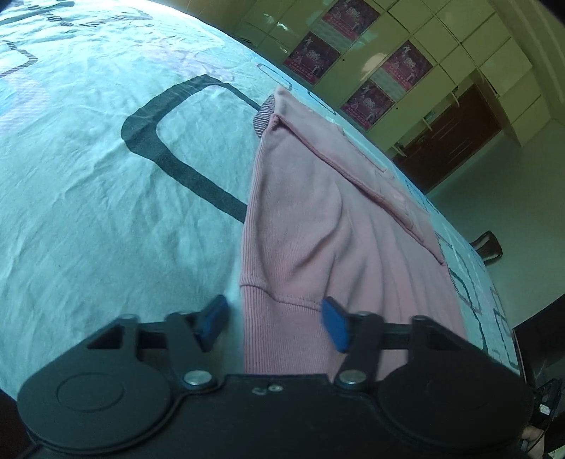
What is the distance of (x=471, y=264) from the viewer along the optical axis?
82.0 cm

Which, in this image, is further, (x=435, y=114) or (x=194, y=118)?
(x=435, y=114)

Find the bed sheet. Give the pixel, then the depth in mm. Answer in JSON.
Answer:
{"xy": [88, 177], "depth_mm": 134}

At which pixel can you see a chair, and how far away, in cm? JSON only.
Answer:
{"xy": [489, 247], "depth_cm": 218.9}

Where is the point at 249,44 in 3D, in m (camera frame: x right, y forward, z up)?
(-0.267, 1.989, 1.849)

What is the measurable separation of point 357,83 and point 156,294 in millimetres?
2775

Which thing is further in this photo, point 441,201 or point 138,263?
point 441,201

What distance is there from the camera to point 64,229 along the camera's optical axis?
0.11 meters

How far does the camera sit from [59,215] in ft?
0.36

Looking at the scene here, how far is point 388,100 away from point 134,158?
283.5 cm

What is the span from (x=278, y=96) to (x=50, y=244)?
1.512ft

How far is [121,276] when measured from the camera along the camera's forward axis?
11.9 centimetres

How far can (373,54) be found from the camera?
77.74 inches

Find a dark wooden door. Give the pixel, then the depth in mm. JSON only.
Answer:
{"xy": [448, 138], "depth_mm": 2811}

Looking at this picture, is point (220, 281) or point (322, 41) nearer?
point (220, 281)

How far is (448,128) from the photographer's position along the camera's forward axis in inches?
107.19

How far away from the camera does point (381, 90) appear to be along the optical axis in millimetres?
2226

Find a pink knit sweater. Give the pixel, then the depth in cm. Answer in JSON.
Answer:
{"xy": [300, 219], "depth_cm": 24.7}

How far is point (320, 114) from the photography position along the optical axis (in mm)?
556

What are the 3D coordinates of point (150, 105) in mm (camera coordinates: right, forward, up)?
(-124, 211, 131)

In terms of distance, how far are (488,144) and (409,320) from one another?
13.139 feet
